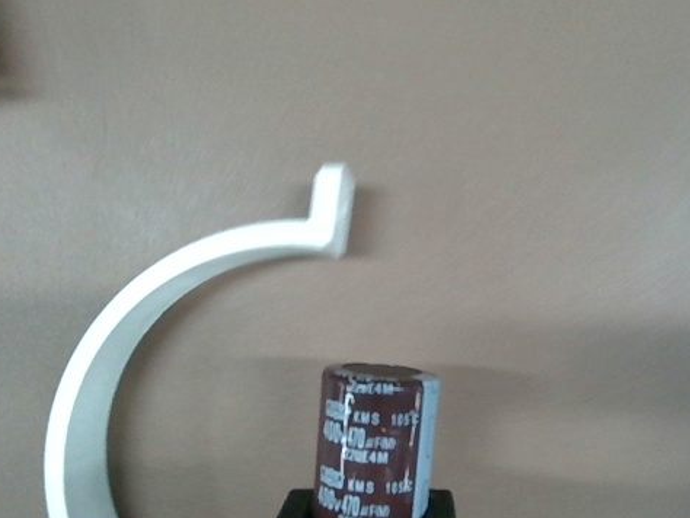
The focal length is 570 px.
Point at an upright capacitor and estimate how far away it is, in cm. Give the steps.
Position in the image: (374, 463)
Edge pixels: (316, 461), (431, 470)
Apparent size = sqrt((431 - 316)**2 + (470 - 461)**2) = 115 px
Real size ~ 2.8 cm
Distance = focal length * real size / apparent size = 570 * 2.8 / 115 = 13.9 cm
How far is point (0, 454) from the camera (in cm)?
20.9
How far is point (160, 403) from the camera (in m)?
0.20
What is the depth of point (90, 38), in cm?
19.7
